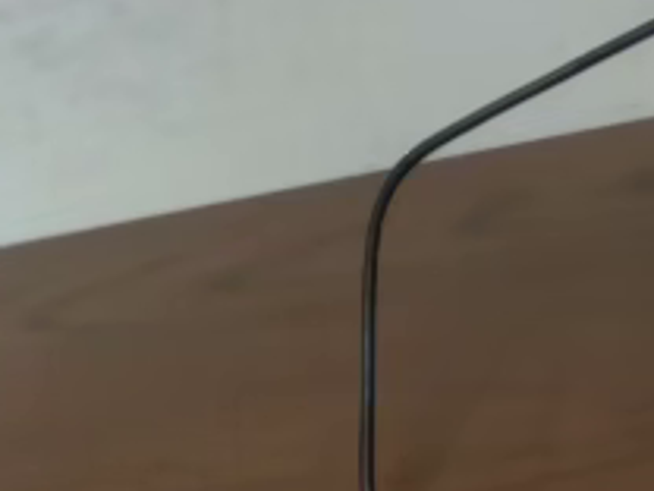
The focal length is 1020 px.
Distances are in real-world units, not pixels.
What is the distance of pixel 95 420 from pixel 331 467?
0.421ft

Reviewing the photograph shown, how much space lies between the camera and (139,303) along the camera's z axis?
1.799ft

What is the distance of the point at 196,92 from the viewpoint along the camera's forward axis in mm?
615

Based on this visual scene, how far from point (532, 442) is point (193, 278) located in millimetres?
249

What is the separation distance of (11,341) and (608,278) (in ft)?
1.023

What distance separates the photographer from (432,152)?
62.3 centimetres

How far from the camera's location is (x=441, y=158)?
2.020 feet

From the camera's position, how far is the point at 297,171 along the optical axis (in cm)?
63.5

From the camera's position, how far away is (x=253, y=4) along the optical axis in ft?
1.933

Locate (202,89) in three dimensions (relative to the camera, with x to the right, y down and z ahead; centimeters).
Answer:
(-7.1, -9.0, 61.4)

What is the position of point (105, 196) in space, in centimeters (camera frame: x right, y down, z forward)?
(-13.6, -2.9, 65.1)

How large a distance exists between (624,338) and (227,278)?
22.4 centimetres

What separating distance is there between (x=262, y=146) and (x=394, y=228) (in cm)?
12.0

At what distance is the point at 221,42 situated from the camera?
23.62 inches

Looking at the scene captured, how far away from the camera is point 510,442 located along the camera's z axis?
0.368 meters

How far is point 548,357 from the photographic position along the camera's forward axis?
40.8 centimetres

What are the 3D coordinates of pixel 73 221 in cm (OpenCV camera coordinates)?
(-15.8, -1.4, 66.0)
